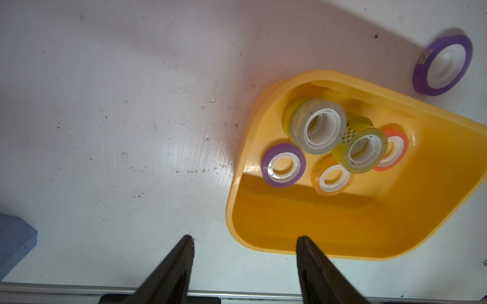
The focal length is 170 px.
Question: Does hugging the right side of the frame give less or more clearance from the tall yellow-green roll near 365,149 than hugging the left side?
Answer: less

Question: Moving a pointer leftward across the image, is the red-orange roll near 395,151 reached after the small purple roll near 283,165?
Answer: no

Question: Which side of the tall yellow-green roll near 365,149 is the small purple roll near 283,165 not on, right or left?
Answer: right

